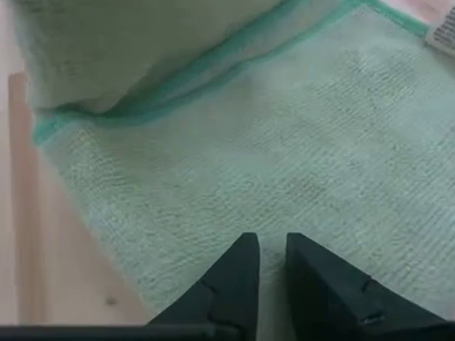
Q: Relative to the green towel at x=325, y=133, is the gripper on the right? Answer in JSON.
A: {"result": false}
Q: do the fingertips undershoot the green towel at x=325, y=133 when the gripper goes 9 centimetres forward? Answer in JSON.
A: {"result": false}
